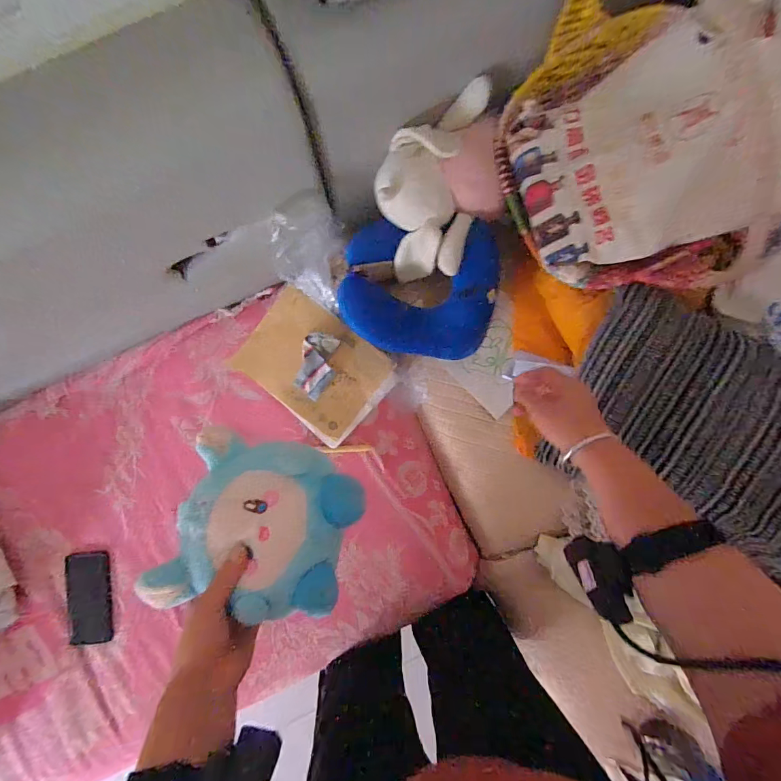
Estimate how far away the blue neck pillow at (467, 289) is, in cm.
69.8
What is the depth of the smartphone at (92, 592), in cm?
70.3
